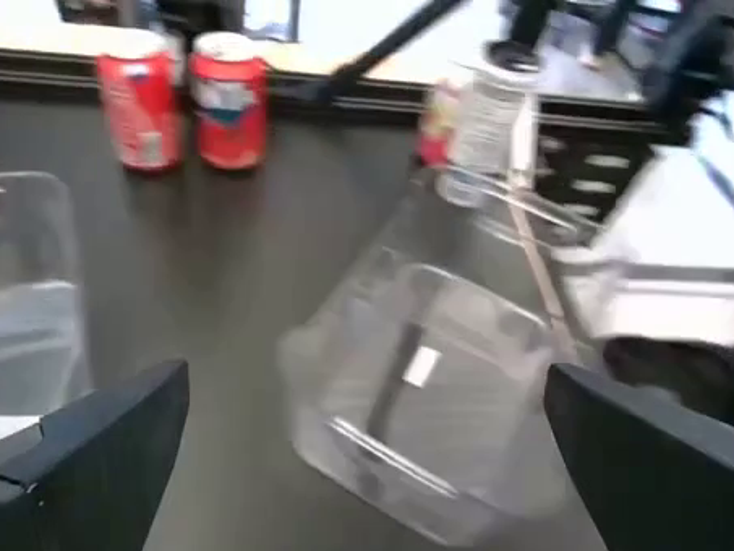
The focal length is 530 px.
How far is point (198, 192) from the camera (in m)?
0.551
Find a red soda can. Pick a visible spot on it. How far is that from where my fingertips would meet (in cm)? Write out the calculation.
Where the fingertips would meet: pixel (371, 389), depth ≈ 11.0 cm
Red soda can: pixel (135, 64), depth ≈ 46.9 cm
Forward = object depth − fingertip depth = 46.9 − 11.0 = 35.9 cm
Right of the fingertips ≈ -17.8 cm
Down from the fingertips ≈ -22.9 cm
Total distance = √(forward² + right² + down²) = √(35.9² + (-17.8)² + (-22.9)²) = 46.2 cm
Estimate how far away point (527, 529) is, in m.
0.360
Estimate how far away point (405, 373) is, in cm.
43.2
